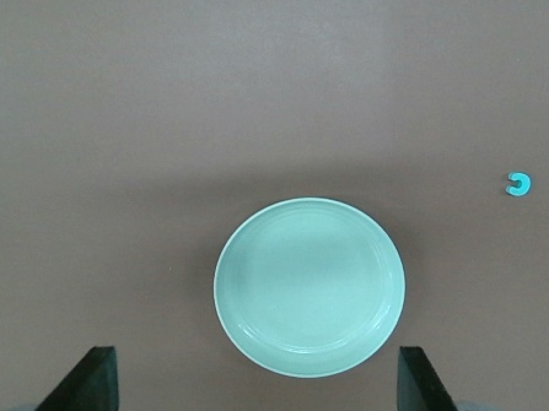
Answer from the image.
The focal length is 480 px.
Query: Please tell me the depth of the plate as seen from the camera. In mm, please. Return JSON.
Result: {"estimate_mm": 511}
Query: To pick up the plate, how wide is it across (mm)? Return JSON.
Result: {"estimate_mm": 196}
